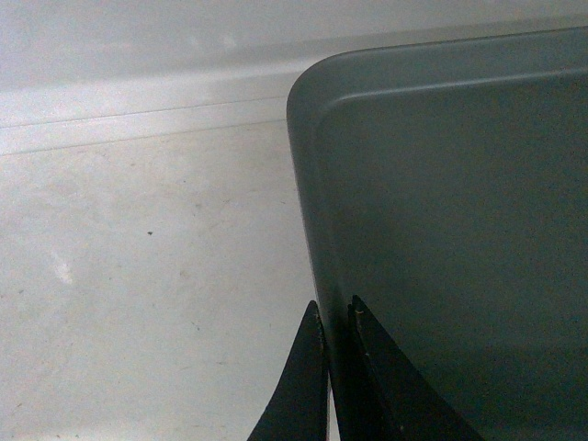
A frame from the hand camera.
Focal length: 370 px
The shelf at (139, 258) sits 214 mm from the camera.
The distance separating the point at (569, 399) and the point at (438, 299) is roughly 38 mm.
Between the point at (438, 299) and the point at (256, 89), the one more in the foreground is the point at (438, 299).
